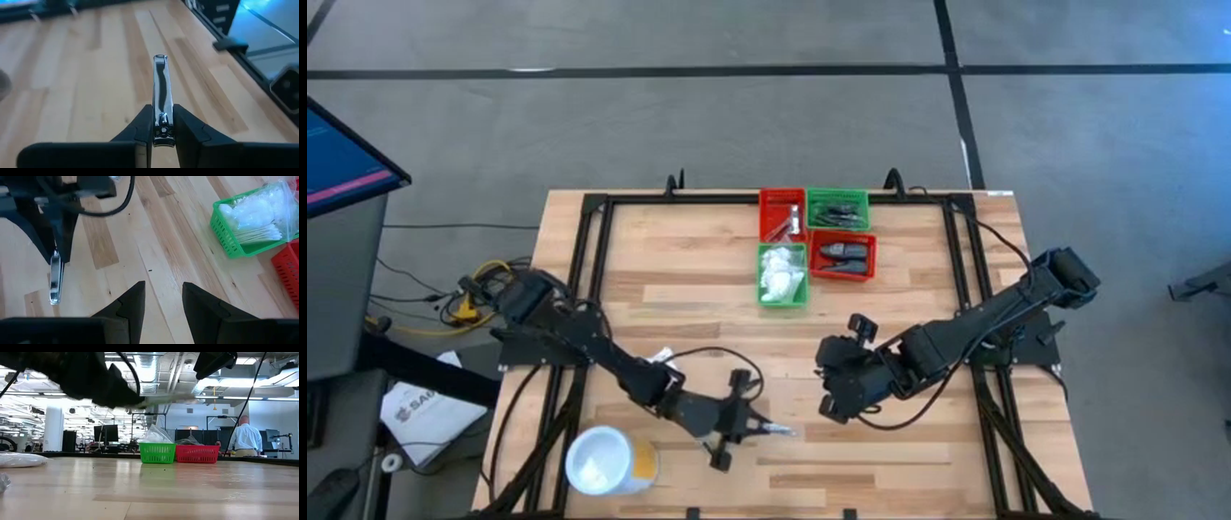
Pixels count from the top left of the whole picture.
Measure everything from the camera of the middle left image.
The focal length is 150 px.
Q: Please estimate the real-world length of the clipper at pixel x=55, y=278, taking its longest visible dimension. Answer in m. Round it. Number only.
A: 0.07
